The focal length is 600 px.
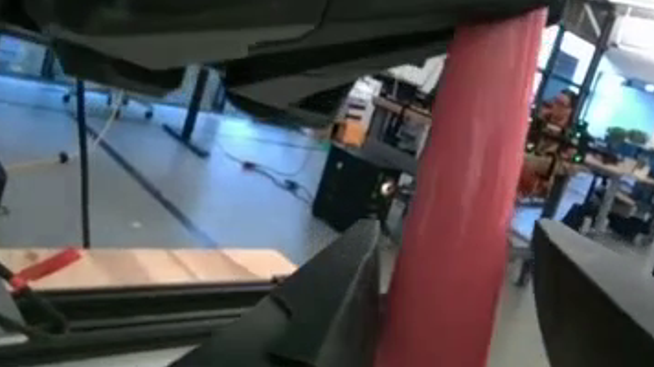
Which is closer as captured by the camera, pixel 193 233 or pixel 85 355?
pixel 85 355

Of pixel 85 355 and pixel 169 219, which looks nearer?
pixel 85 355

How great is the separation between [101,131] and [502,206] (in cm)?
411.0

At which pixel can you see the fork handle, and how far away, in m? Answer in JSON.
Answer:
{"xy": [463, 173], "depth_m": 0.094}

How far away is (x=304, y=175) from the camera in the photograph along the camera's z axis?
4.32 meters

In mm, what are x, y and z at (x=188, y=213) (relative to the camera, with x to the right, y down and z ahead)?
(-676, 145, 3107)

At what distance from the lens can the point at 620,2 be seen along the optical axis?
4.52 metres

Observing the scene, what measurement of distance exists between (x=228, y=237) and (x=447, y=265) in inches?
114.55

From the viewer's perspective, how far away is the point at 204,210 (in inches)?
127.30

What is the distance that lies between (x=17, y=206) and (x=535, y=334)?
235.7 cm

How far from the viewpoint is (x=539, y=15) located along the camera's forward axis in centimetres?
9.2

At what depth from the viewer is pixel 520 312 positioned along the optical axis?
3.02 metres

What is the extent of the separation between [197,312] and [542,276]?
467 millimetres

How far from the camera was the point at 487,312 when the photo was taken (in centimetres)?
9.5

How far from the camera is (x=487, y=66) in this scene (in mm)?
93

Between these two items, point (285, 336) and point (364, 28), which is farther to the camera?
point (364, 28)

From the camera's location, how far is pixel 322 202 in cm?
360.3

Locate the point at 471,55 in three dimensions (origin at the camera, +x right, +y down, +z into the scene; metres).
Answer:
(0.024, -0.021, 0.094)
